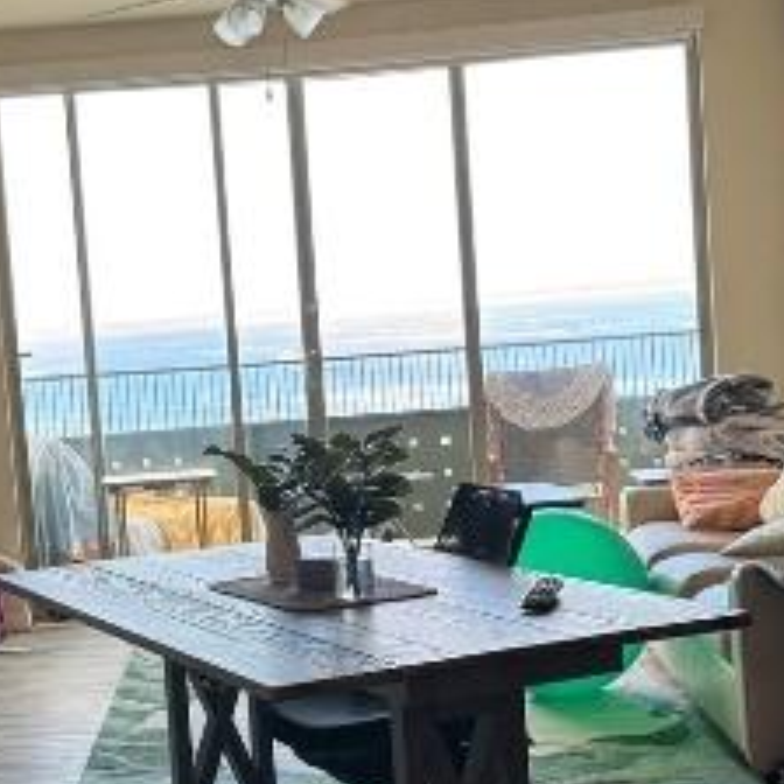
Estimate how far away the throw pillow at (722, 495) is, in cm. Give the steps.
Edges: (669, 487), (775, 480)
Physical size ≈ 39.3 cm
Size in the image = √((775 − 669)² + (487 − 480)²) = 106 px
Focal length ≈ 1830 px
Distance = focal length × physical size ÷ size in the image = 1830 × 39.3 ÷ 106 = 678.5 cm
